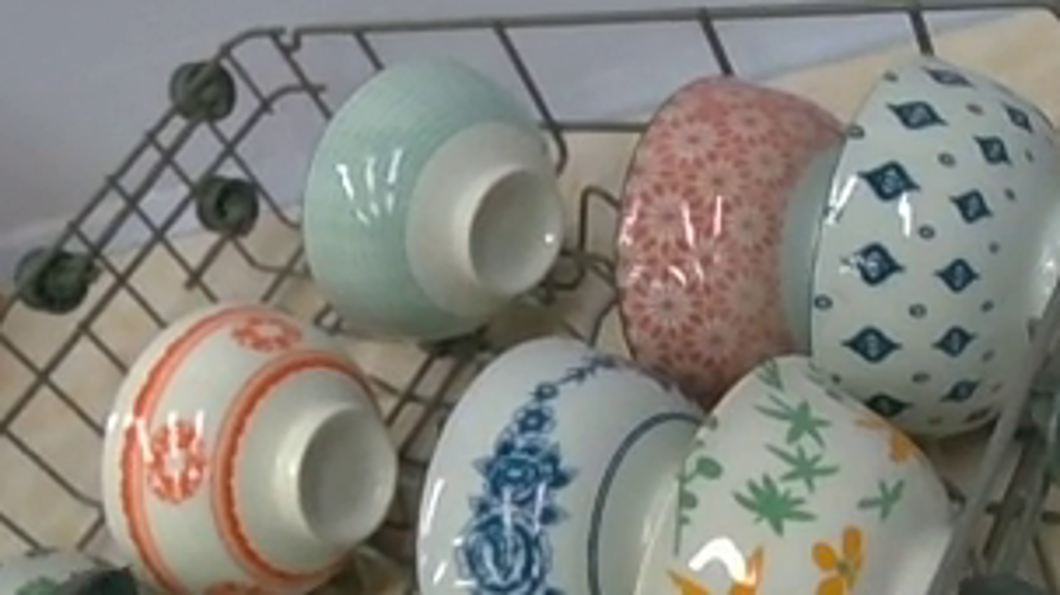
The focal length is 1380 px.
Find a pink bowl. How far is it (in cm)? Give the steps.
Location: (715, 169)
Edge pixels: (621, 221), (782, 253)
Apparent size = sqrt((782 - 621)**2 + (253 - 221)**2) = 164 px
Actual size ~ 4.9 cm
Distance from the camera = focal length * actual size / apparent size = 1380 * 4.9 / 164 = 41.2 cm
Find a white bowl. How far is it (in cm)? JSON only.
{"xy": [561, 449], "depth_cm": 35.8}
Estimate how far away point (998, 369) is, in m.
0.376
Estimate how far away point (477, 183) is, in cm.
49.6
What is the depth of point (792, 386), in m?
0.339
